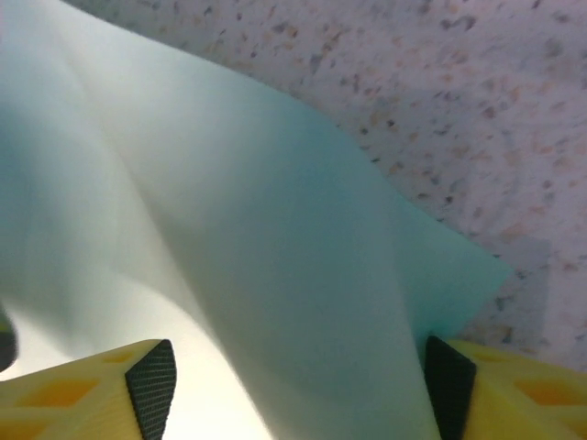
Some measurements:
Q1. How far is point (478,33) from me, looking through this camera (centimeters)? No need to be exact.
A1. 7

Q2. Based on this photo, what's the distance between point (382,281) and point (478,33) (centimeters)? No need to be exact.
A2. 6

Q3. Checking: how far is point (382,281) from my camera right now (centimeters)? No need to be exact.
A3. 9

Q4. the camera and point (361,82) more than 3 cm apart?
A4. yes

